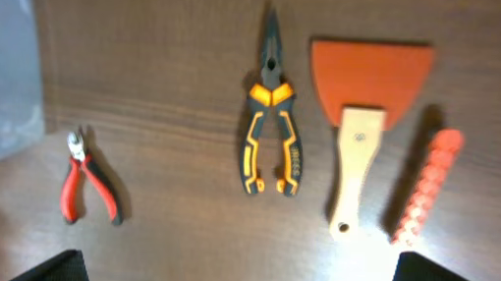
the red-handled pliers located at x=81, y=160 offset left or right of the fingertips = left 165 millimeters
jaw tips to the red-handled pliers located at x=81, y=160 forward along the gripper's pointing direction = 225 millimeters
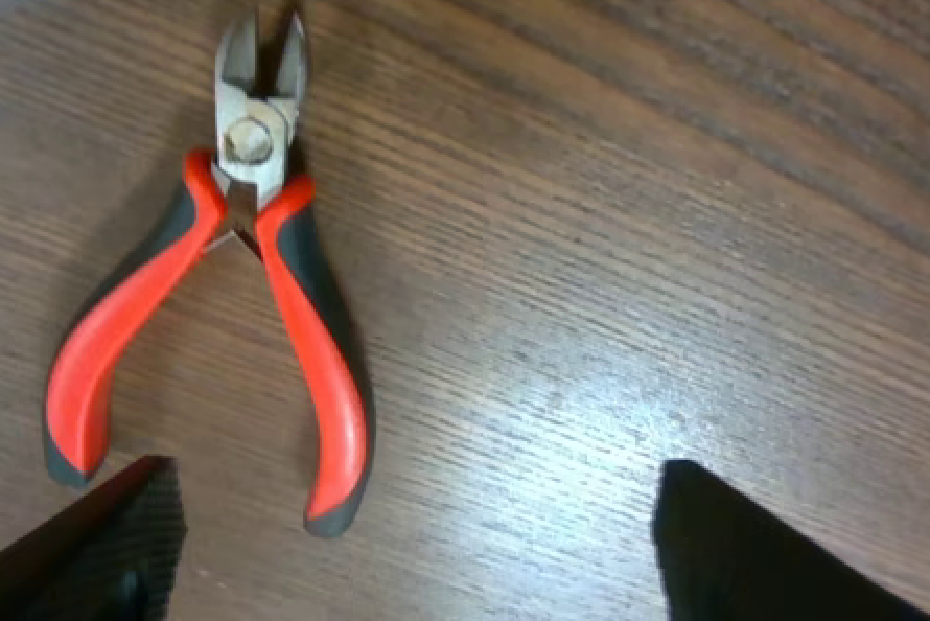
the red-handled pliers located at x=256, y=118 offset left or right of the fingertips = left 26 millimeters
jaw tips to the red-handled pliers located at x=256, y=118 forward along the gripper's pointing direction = 43 millimeters
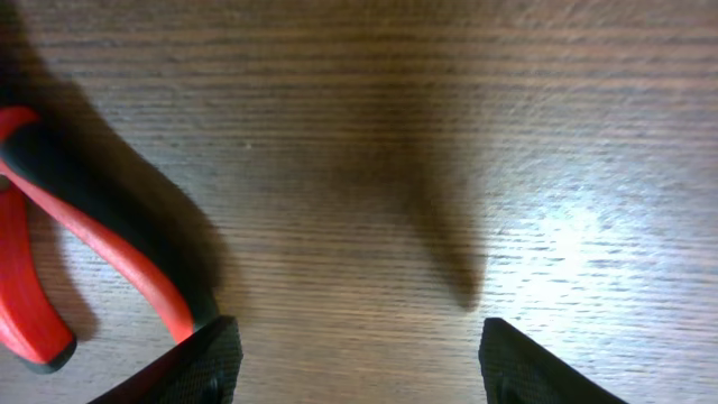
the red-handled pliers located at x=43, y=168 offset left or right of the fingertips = left 73 millimeters
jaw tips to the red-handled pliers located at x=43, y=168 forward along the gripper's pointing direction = 8 millimeters
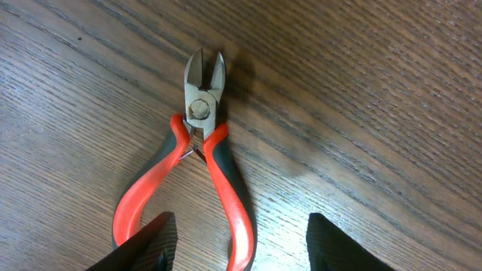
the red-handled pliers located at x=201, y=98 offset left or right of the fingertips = left 15 millimeters
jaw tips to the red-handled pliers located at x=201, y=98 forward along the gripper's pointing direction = 21 millimeters
